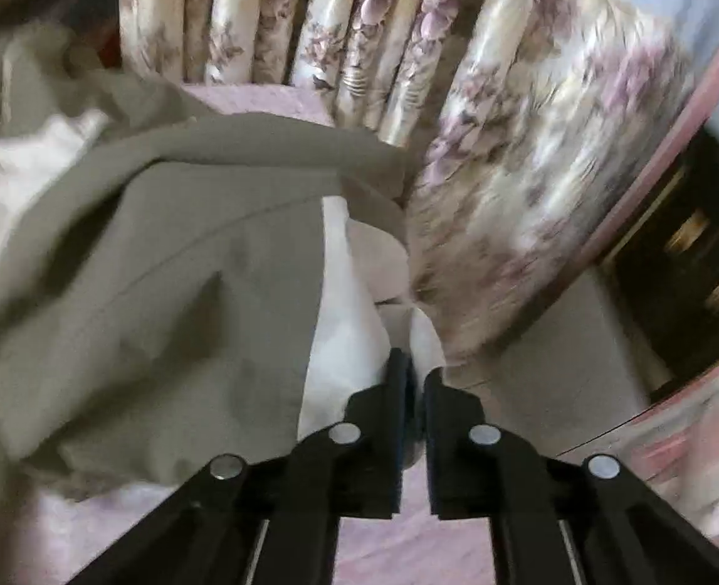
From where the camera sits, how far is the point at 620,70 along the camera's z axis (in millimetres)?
345

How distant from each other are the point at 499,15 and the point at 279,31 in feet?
0.766

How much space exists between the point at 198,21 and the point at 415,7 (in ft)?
0.768

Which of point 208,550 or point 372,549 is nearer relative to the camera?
point 208,550

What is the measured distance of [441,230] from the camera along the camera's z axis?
56.1 centimetres

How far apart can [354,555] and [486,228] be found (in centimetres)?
51.5

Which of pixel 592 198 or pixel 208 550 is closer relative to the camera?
pixel 208 550

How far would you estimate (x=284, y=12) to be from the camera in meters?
0.321

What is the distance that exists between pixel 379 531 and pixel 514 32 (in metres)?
0.458

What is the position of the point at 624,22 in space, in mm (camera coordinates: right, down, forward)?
(322, -336, 308)

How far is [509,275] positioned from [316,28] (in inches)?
19.82

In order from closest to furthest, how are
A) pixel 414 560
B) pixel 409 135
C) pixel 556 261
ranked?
1. pixel 414 560
2. pixel 409 135
3. pixel 556 261

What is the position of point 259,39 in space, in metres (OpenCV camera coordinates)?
(-0.114, -0.258, 0.331)

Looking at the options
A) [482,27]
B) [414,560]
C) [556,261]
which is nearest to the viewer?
[414,560]

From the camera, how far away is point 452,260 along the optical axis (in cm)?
62.1

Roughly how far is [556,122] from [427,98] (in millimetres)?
184

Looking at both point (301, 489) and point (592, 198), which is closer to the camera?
point (301, 489)

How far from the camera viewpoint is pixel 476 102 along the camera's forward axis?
390mm

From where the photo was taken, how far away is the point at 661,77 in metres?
0.321

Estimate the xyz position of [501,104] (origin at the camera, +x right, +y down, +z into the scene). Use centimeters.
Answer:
(16.5, -22.2, 39.6)

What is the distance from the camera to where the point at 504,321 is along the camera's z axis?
0.739m

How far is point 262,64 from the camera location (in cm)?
35.9

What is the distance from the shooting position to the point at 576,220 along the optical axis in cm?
51.8
